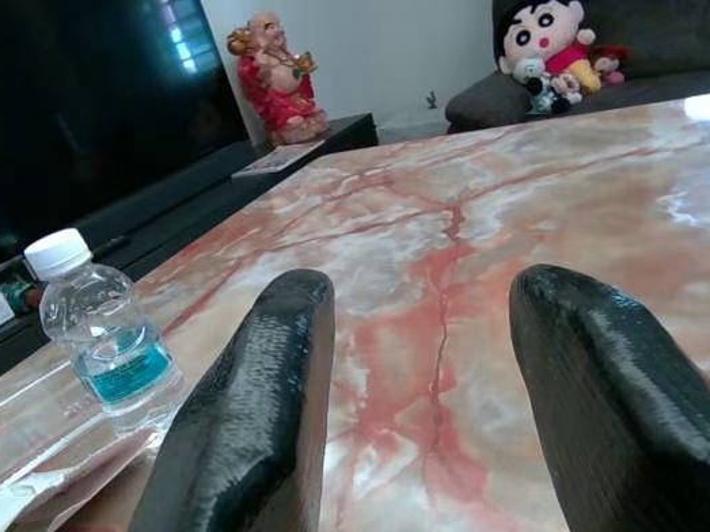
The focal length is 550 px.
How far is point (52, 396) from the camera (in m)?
0.45
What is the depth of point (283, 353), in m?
0.07
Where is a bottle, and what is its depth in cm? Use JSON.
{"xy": [94, 315], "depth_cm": 30.8}
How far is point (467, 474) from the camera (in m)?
0.26
